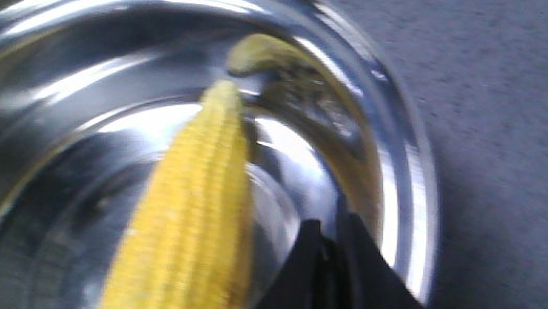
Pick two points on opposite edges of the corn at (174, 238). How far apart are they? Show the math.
Physical size ≈ 5.4 cm
Opposite edges: (131, 223), (249, 265)
Apparent size = √((249 − 131)² + (265 − 223)²) = 125 px
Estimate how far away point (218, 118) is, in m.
0.248
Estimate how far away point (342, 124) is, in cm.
21.7
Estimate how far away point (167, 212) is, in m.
0.214
